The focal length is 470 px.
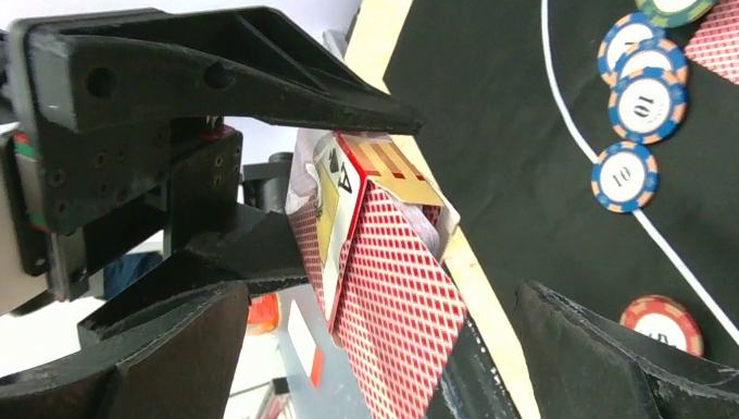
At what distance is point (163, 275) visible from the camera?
7.27 inches

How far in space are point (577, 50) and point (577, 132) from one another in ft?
0.168

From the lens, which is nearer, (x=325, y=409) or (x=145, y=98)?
(x=145, y=98)

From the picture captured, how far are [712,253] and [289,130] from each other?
64.2cm

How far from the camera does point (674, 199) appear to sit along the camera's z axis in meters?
0.240

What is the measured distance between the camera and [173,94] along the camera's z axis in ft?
0.445

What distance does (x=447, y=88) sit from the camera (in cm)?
41.9

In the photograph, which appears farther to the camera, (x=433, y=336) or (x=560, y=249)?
(x=560, y=249)

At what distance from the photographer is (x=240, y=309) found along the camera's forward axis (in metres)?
0.141

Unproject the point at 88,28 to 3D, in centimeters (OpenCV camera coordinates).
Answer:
(-7.0, -4.5, 12.1)

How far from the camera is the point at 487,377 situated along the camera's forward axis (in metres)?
0.365

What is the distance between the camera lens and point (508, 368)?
34.7cm

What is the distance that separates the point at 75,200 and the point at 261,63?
0.079m

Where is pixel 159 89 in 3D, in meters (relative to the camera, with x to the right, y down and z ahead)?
(-0.058, -0.033, 0.132)

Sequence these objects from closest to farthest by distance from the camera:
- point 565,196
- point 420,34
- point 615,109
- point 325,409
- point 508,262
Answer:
point 615,109
point 565,196
point 508,262
point 420,34
point 325,409

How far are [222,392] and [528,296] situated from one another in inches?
3.48

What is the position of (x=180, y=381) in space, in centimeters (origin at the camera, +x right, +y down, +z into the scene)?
(-4.0, 3.6, 9.9)

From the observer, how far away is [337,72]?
0.190 metres

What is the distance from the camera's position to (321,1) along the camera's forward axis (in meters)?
0.630

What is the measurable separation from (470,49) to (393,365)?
0.323 m

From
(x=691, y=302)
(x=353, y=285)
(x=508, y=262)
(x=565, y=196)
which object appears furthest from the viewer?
(x=508, y=262)

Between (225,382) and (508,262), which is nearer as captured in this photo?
(225,382)

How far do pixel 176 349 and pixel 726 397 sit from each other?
0.310 feet
